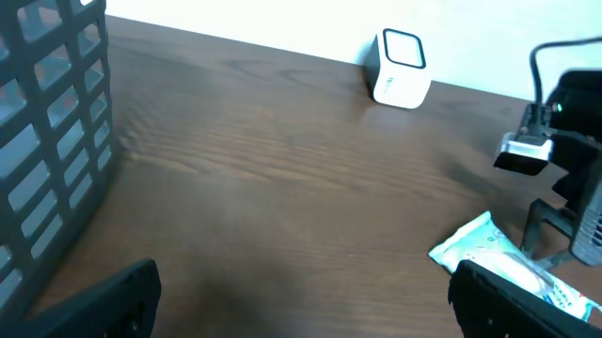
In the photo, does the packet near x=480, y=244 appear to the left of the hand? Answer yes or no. No
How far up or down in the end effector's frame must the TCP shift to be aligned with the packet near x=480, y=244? Down by 12.8 cm
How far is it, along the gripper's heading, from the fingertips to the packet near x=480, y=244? 16.9 cm
